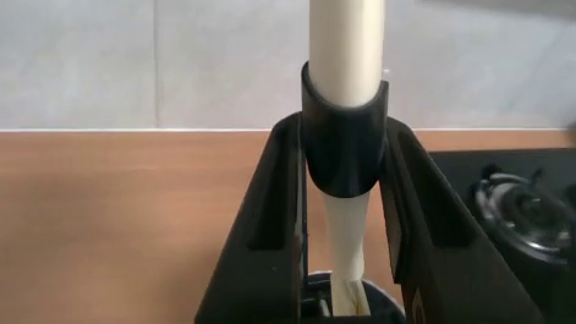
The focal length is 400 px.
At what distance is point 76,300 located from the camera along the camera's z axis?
47.6 cm

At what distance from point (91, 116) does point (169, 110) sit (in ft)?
0.406

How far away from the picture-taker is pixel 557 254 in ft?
2.060

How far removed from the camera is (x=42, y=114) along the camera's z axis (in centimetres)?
64.6

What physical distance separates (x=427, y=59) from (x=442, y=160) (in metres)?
0.208

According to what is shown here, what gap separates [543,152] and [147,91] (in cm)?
84.1

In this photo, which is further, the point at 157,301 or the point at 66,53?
the point at 66,53

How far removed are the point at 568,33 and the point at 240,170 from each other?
27.60 inches

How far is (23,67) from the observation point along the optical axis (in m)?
0.591

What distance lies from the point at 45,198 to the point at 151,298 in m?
0.210

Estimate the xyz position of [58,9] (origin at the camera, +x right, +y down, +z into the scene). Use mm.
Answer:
(-306, -204, 536)

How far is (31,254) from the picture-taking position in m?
0.501

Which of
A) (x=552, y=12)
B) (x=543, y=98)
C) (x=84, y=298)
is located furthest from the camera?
(x=543, y=98)

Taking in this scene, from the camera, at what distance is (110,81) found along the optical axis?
0.637 m

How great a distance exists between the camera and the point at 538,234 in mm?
637

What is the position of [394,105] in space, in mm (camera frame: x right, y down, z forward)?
(227, -120, 825)

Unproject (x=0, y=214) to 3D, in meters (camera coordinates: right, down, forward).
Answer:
(-0.367, 0.067, 0.528)

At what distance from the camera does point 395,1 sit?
630 mm

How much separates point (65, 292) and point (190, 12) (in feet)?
1.307

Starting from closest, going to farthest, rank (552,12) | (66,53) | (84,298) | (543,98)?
(84,298) < (66,53) < (552,12) < (543,98)

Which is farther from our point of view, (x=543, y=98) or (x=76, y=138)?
(x=543, y=98)

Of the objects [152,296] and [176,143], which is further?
[176,143]

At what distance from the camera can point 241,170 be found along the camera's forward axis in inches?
26.53
